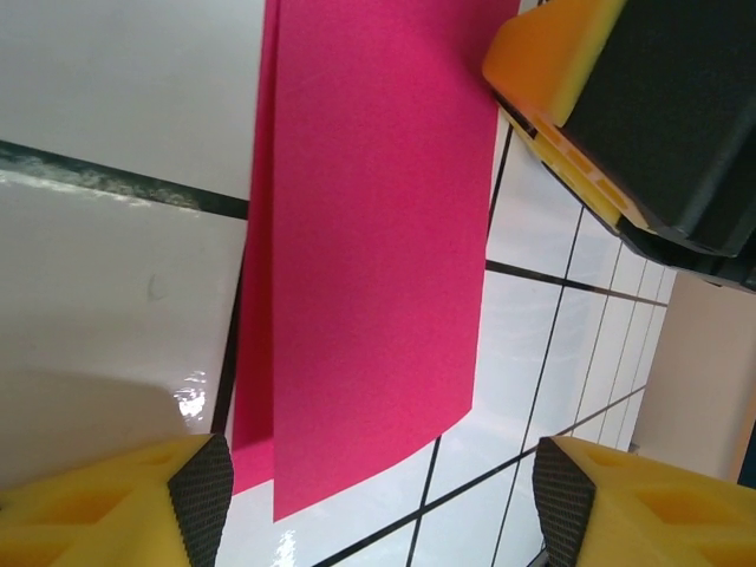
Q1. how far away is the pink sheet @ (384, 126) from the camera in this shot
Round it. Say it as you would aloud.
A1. five inches

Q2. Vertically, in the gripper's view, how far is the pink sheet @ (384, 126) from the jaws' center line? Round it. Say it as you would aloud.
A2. up two inches

